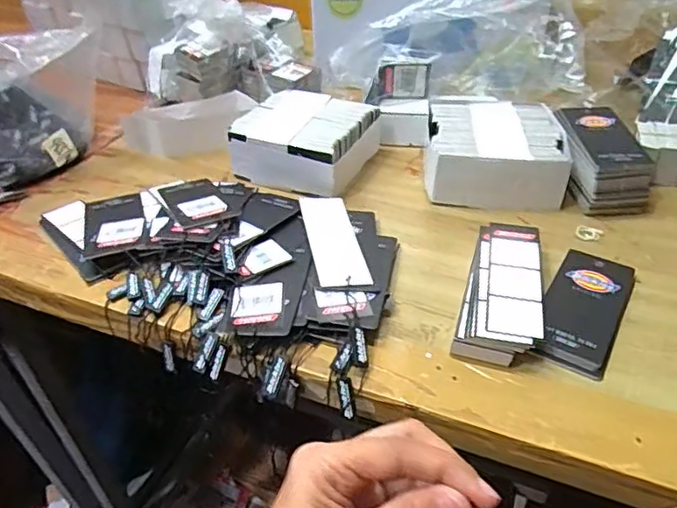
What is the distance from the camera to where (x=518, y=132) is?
1.632ft

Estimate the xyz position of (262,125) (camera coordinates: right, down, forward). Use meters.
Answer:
(-0.072, -0.121, 0.529)

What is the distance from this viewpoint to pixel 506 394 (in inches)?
13.62

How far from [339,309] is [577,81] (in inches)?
15.70

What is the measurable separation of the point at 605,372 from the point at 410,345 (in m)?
0.13

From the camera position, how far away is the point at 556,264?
0.43m

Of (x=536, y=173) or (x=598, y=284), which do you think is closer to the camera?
(x=598, y=284)

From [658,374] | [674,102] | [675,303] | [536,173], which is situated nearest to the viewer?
[658,374]

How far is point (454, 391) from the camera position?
34.6cm

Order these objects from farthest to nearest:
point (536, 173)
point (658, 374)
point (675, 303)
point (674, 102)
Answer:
point (674, 102) > point (536, 173) > point (675, 303) > point (658, 374)

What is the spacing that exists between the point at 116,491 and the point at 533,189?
0.70 metres

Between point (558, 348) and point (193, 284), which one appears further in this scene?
point (193, 284)

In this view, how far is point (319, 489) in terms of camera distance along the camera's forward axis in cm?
21.3

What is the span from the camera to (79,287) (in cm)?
43.2

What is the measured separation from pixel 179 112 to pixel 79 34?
0.12 meters

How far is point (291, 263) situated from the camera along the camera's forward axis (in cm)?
42.7

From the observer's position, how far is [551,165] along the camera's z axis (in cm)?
46.5

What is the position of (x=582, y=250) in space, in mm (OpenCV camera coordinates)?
(196, -3, 446)

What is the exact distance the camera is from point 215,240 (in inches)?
17.02

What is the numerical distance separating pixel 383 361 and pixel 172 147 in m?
0.35

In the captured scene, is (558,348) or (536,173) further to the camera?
(536,173)

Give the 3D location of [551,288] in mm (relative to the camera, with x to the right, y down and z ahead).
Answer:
(155, 25, 404)

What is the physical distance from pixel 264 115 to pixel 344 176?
0.10 metres
